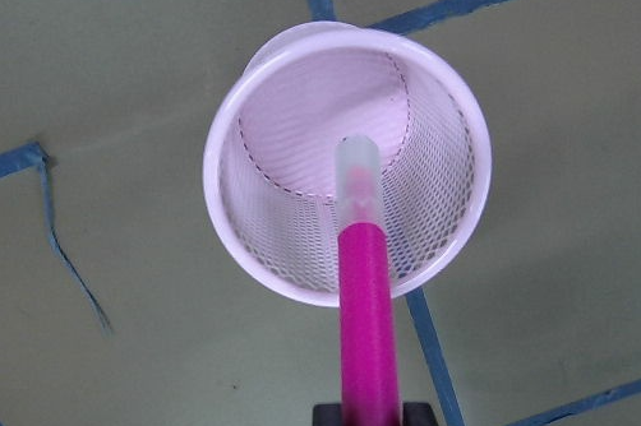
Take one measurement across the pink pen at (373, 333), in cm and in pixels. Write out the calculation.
Real size ≈ 1.4 cm
Edge pixels: (342, 335), (393, 333)
Apparent size = sqrt((393 - 342)^2 + (335 - 333)^2) = 51 px
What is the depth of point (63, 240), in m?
0.285
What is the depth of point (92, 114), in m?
0.264
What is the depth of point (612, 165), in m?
0.298
